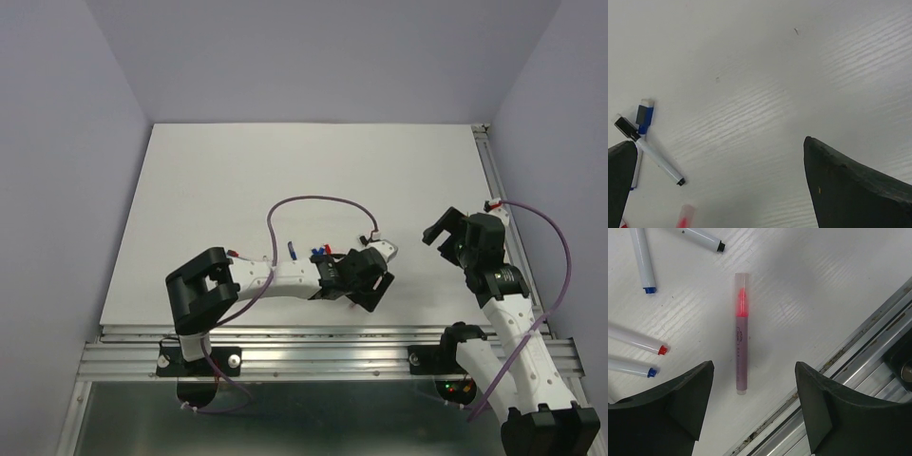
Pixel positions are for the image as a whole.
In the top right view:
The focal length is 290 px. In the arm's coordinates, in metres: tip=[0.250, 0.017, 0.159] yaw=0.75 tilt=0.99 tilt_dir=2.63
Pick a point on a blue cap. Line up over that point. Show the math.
Blue cap: pixel (644, 116)
Spot straight below the gripper: (785, 134)
Error right in the picture ≈ -0.157 m
Error up in the picture ≈ 0.019 m
Picture right, in the arm's axes = (cos(yaw), sin(yaw)) = (cos(0.75), sin(0.75)) = (0.732, 0.682)
Picture up, in the arm's axes = (-sin(yaw), cos(yaw)) = (-0.682, 0.732)
Move = error right × picture right + error up × picture up = -0.157 × (0.732, 0.682) + 0.019 × (-0.682, 0.732) = (-0.128, -0.093) m
Goal = tip + move = (0.250, 0.017) + (-0.128, -0.093) = (0.122, -0.076) m
Length of the move = √((-0.128)² + (-0.093)²) = 0.158 m
Lined up already (within 0.02 m)? 0.158 ≥ 0.02, so no
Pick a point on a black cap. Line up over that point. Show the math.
Black cap: pixel (626, 125)
Spot straight below the gripper: (785, 134)
Error right in the picture ≈ -0.178 m
Error up in the picture ≈ 0.009 m
Picture right, in the arm's axes = (cos(yaw), sin(yaw)) = (cos(0.75), sin(0.75)) = (0.732, 0.682)
Picture up, in the arm's axes = (-sin(yaw), cos(yaw)) = (-0.682, 0.732)
Move = error right × picture right + error up × picture up = -0.178 × (0.732, 0.682) + 0.009 × (-0.682, 0.732) = (-0.136, -0.115) m
Goal = tip + move = (0.250, 0.017) + (-0.136, -0.115) = (0.114, -0.098) m
Length of the move = √((-0.136)² + (-0.115)²) = 0.178 m
Lined up already (within 0.02 m)? 0.178 ≥ 0.02, so no
